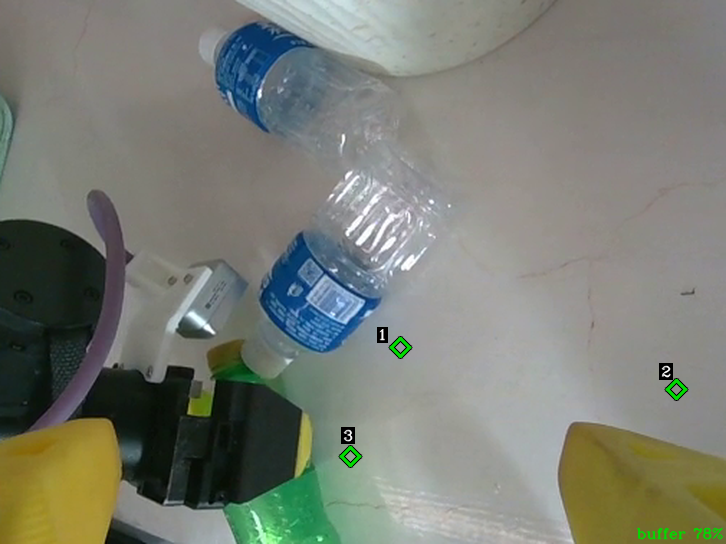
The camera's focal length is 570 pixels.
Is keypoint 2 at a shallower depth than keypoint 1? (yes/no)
Yes.
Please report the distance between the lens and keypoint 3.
Approx. 36.5cm.
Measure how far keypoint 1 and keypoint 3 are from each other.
Approx. 7.9cm.
